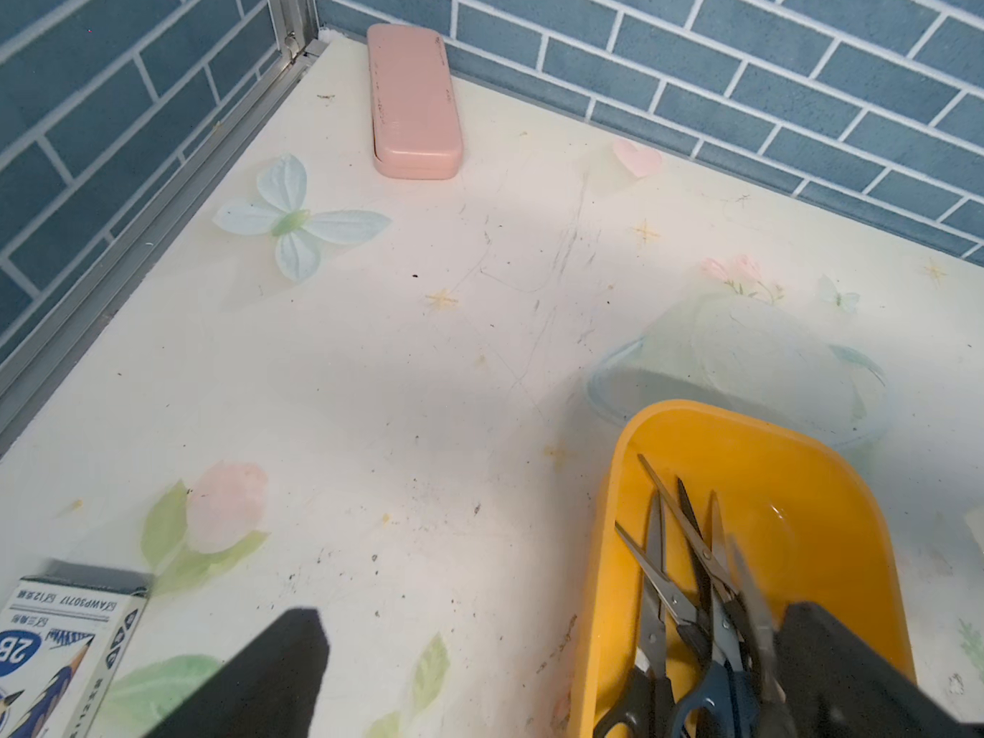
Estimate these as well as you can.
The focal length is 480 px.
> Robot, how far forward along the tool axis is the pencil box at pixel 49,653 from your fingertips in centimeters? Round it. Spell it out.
Six centimetres
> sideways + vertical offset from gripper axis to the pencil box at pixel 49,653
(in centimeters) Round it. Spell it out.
Twenty-two centimetres to the left, then twelve centimetres down
